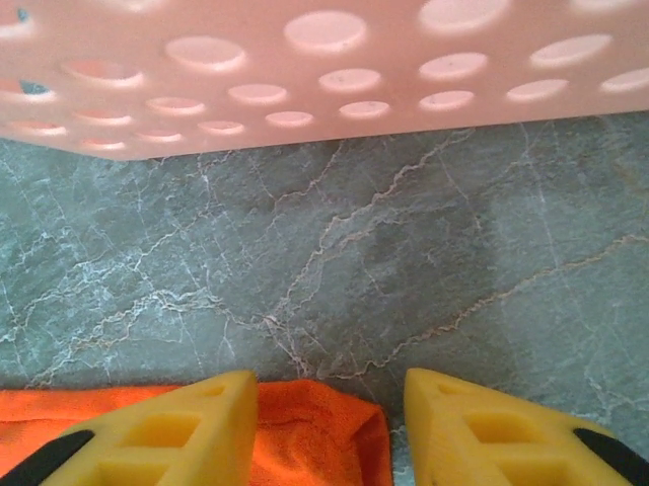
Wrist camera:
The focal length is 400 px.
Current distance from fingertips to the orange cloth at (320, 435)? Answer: Around 1.3 cm, I'd say.
